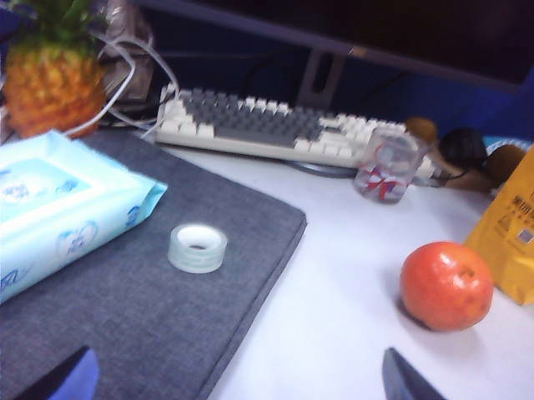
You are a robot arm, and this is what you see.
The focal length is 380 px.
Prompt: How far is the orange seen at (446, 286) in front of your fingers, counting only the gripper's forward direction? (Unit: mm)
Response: Around 177 millimetres.

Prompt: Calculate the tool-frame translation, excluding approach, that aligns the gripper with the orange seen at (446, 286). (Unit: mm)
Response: Right 150 millimetres / down 134 millimetres.

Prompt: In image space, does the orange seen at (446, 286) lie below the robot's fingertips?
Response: No.

